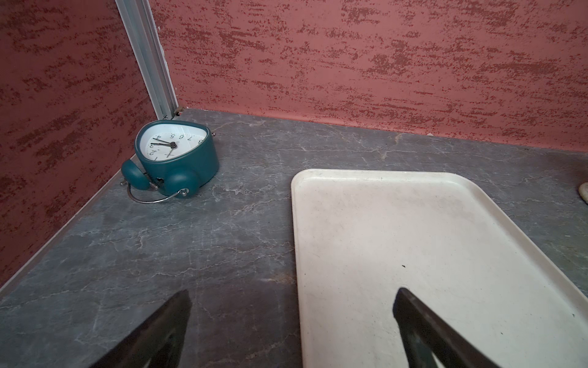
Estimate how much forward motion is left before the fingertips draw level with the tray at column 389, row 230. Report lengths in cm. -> 13.1 centimeters or so.
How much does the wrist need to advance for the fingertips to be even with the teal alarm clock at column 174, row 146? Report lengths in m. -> Roughly 0.180 meters.
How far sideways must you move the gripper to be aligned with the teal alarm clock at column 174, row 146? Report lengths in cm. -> It comes to 13.7 centimeters left.
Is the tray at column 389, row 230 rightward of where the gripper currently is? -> yep
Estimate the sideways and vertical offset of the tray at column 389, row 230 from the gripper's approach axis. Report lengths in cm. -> You'd move 11.7 centimeters right and 6.9 centimeters down.
